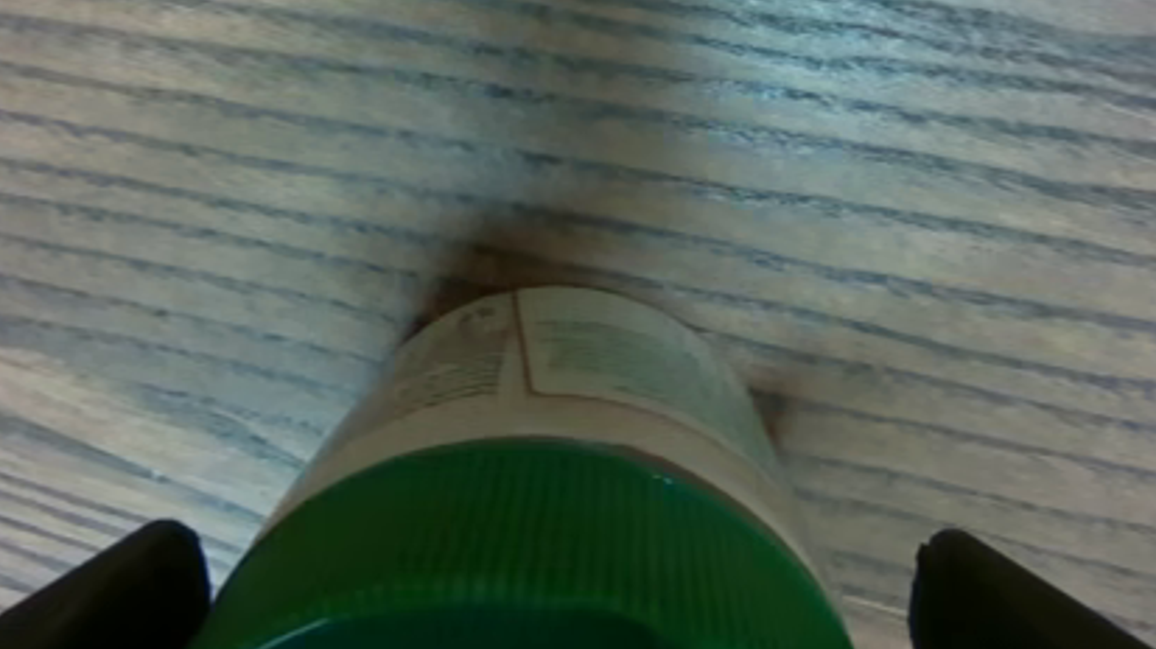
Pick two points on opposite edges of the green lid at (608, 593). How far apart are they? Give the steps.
Actual size ~ 5.0 cm
Endpoints: (222, 593), (821, 593)
Size in the image = 821 - 222 = 599 px
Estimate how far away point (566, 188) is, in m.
0.14
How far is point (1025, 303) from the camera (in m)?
0.14
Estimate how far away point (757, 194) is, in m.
0.14
